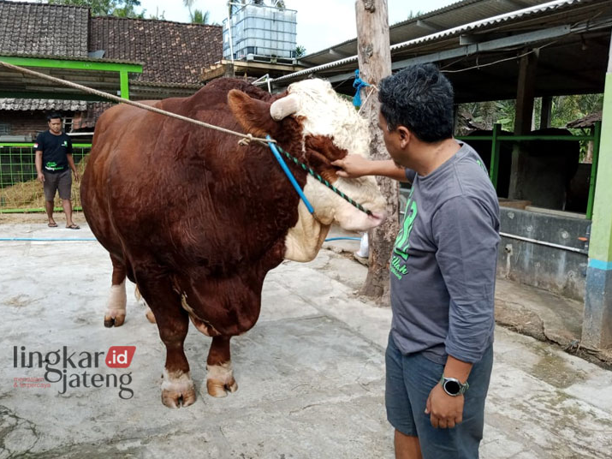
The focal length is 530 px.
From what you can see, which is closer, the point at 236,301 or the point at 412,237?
the point at 412,237

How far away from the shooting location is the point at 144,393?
121 inches

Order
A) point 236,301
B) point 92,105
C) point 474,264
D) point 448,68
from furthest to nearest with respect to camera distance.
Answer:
point 92,105 → point 448,68 → point 236,301 → point 474,264

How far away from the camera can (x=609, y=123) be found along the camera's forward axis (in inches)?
149

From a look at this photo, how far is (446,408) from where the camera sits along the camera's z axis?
149 centimetres

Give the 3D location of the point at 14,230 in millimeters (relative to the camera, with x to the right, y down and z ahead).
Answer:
(-4602, 20, 8270)

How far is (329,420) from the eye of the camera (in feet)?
9.18

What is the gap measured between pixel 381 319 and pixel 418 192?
2.98 m

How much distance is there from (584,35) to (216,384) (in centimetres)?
414

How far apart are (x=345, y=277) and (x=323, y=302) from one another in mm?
999

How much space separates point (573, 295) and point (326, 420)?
3.43m

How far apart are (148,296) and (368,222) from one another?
4.30 feet

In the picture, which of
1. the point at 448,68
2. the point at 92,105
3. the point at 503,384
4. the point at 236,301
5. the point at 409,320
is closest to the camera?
the point at 409,320

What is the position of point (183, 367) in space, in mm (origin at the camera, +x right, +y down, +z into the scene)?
(-695, 784, 2980)

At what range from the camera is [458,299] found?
1456 millimetres

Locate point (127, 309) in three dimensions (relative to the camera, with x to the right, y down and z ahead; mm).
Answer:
(-1524, 685, 4494)

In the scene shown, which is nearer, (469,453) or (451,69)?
(469,453)

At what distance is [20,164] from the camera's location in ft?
35.8

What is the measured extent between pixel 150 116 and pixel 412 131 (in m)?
1.82

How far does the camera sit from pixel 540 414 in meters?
2.93

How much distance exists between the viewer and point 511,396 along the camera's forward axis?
314 centimetres

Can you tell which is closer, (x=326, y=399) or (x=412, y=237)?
(x=412, y=237)

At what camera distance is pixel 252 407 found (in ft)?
9.63
